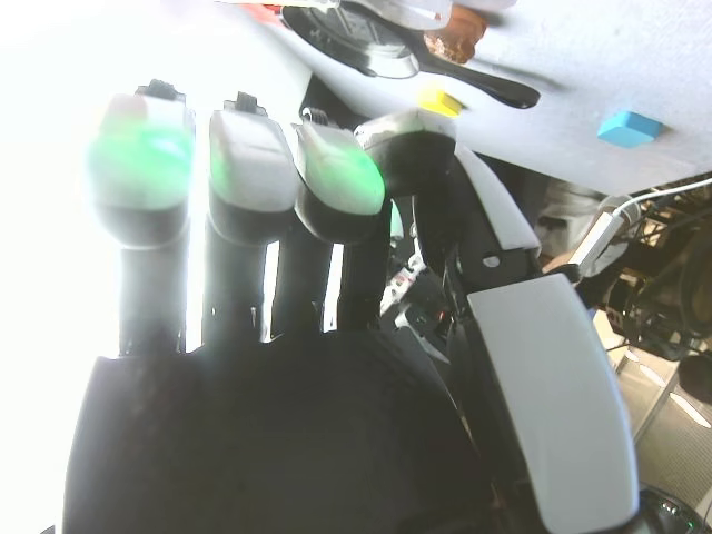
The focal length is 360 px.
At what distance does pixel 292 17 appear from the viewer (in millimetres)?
394

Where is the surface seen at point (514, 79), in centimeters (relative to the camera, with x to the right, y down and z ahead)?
(16.3, -21.6, 36.0)

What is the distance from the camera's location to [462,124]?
588 mm

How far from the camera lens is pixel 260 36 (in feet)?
1.816

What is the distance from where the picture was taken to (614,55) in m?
0.263

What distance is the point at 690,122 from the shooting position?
12.30 inches

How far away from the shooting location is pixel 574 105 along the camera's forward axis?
368 mm

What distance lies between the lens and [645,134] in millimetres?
340

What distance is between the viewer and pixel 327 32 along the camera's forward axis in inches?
16.84

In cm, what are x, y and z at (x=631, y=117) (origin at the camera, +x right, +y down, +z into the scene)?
(27.2, -16.9, 33.6)

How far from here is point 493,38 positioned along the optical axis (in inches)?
11.83
